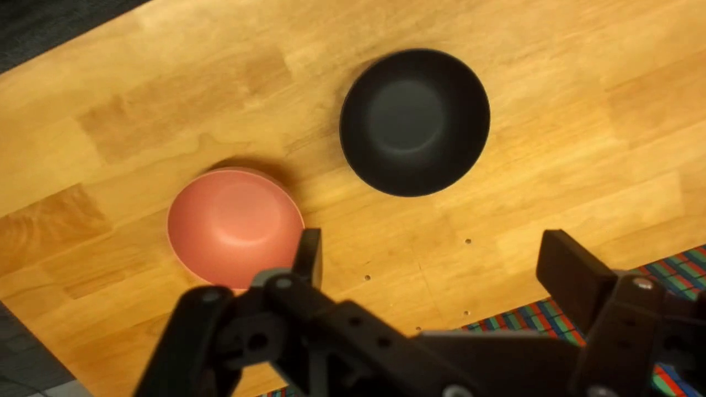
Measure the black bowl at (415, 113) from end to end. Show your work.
Actual size ≈ 17.6 cm
Edges: (360, 177), (469, 68)
Size in pixels = sqrt((469 - 360)^2 + (177 - 68)^2) = 154 px
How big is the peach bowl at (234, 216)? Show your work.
Actual size ≈ 16.8 cm
Edges: (176, 255), (291, 198)
Size in pixels = sqrt((291 - 176)^2 + (255 - 198)^2) = 128 px
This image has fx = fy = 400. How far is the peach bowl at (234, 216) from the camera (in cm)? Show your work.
Distance from the camera = focal length * actual size / size in pixels = 400 * 16.8 / 128 = 52.5 cm
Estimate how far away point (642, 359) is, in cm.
8.0
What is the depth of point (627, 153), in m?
0.557
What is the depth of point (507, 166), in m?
0.558
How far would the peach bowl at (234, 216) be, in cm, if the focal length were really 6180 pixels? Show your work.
Distance from the camera = focal length * actual size / size in pixels = 6180 * 16.8 / 128 = 811.1 cm
